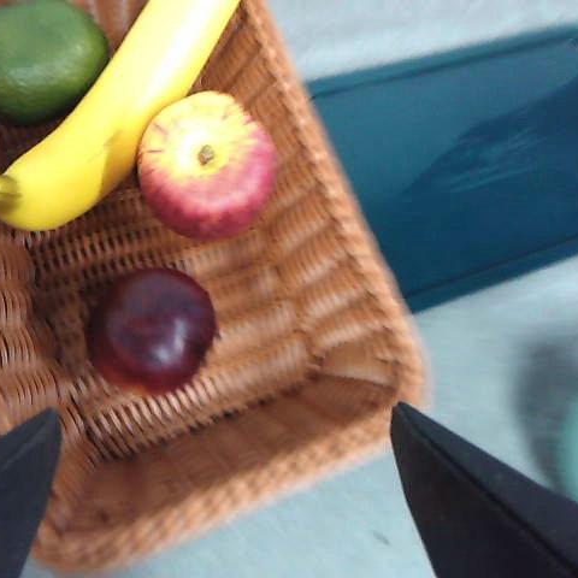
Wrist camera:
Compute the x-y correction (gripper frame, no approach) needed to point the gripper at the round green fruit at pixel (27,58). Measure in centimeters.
Getting the TCP in line with the round green fruit at pixel (27,58) takes 9.9 centimeters to the left and 8.3 centimeters up.
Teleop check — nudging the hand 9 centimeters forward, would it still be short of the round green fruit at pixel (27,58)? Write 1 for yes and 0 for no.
1
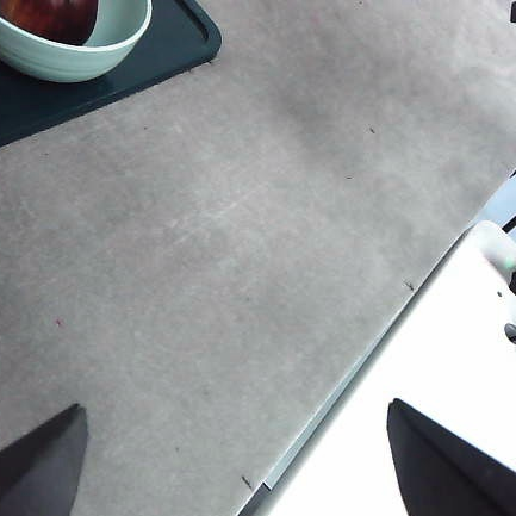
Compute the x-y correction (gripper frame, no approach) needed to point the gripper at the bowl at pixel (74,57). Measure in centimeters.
Getting the TCP in line with the bowl at pixel (74,57) takes 9.9 centimeters to the left and 8.5 centimeters up.
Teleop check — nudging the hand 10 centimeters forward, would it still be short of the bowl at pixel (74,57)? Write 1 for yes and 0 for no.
1
